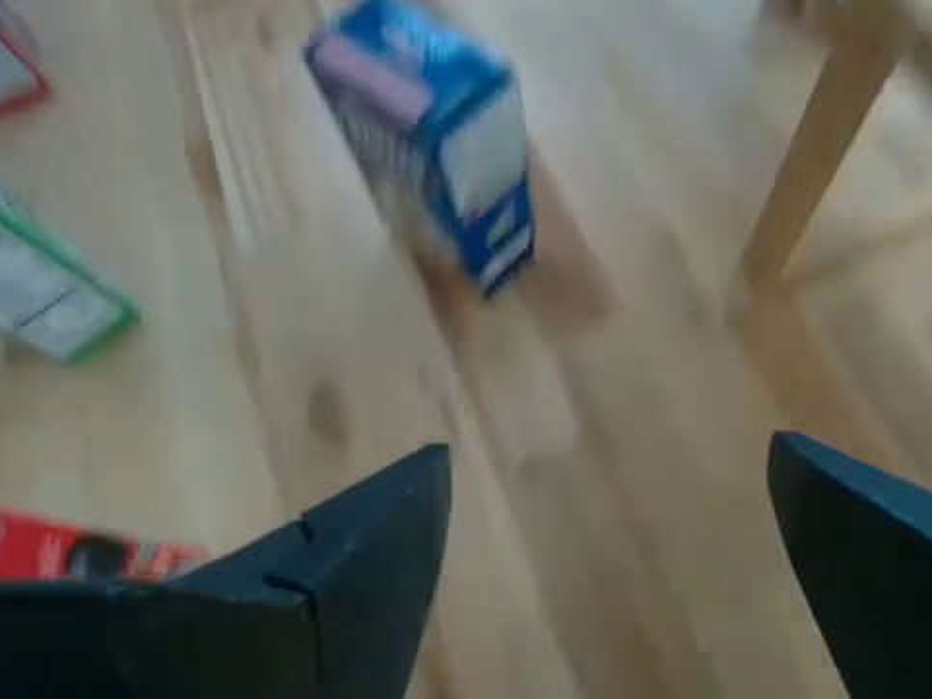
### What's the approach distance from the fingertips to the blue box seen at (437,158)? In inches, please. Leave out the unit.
5.6

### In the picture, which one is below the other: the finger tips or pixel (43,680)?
pixel (43,680)

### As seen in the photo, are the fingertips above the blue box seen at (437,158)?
no

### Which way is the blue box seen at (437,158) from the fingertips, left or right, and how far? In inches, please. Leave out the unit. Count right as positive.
-2.1

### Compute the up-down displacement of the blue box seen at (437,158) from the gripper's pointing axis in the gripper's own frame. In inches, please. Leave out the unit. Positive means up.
1.6

